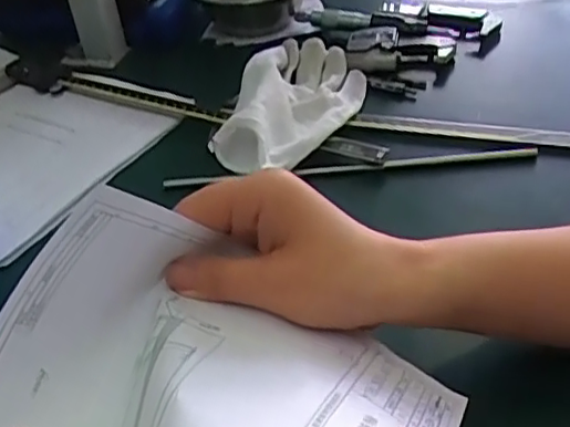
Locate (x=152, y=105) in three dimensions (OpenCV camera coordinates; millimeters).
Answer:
(-106, -86, 544)

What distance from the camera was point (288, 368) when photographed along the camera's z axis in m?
0.26

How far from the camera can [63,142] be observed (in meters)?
0.53

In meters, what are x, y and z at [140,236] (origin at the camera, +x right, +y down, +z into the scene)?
(-0.060, 0.009, 0.281)

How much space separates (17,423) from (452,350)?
20.7 cm

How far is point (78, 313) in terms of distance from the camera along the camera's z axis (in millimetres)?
287

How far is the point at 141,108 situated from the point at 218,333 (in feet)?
1.03

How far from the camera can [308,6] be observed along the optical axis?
62.9cm

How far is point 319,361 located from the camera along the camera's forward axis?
0.896ft

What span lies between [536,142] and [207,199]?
275 mm

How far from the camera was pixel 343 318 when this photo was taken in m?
0.29

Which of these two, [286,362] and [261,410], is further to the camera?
[286,362]

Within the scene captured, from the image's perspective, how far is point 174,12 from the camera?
594 mm

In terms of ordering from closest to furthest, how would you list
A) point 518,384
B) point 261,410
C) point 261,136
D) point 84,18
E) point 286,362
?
point 261,410
point 286,362
point 518,384
point 261,136
point 84,18

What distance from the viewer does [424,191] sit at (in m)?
0.47

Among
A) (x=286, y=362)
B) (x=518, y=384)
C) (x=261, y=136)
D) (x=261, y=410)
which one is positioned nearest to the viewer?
(x=261, y=410)

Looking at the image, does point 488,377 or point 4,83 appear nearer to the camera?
point 488,377

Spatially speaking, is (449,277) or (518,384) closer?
(449,277)

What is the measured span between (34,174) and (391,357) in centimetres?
32.7

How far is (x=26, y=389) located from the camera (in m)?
0.28

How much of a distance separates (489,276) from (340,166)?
0.20 m

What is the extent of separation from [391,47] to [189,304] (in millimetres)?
335

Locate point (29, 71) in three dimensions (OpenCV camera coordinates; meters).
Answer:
(-0.222, -0.123, 0.593)
